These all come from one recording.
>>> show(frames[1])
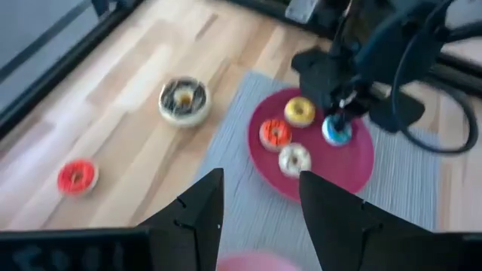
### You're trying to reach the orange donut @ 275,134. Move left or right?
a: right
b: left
a: right

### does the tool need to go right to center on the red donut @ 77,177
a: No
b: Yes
a: No

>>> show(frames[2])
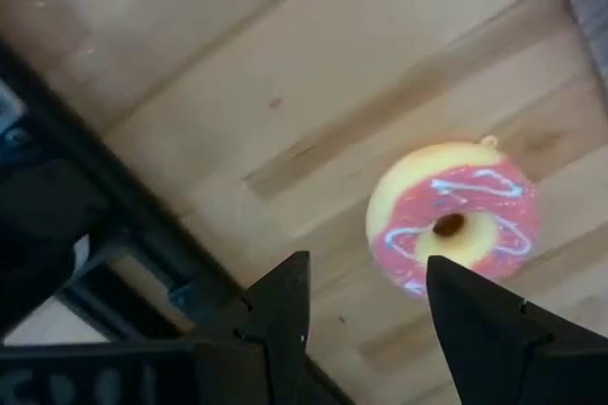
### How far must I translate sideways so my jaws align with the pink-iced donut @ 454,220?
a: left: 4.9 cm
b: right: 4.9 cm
b: right: 4.9 cm

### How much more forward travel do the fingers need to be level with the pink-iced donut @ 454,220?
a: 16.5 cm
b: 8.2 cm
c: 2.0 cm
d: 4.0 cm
b: 8.2 cm

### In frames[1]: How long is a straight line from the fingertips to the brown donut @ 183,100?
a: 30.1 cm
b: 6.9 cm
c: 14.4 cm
a: 30.1 cm

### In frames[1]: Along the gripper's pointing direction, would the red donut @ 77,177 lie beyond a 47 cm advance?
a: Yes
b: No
b: No

